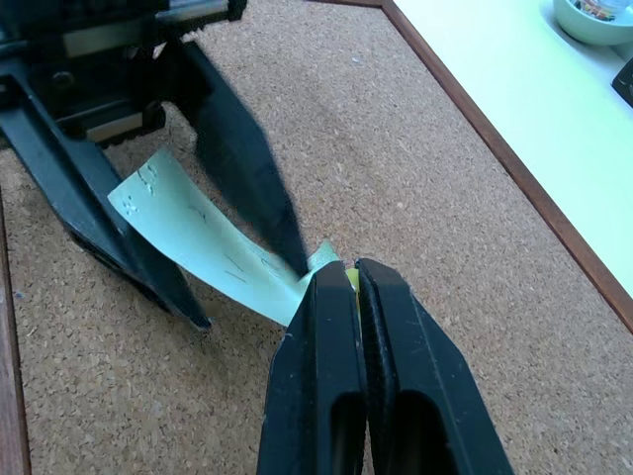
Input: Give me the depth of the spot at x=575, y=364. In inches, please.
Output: 7.1 inches
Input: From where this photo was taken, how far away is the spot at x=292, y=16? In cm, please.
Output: 26.1 centimetres
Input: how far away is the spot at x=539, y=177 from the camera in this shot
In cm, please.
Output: 27.4 centimetres
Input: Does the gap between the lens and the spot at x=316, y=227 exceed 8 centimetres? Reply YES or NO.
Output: YES
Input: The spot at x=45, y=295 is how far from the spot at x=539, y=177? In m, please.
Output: 0.296 metres
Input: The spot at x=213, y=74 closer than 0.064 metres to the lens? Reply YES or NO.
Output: NO
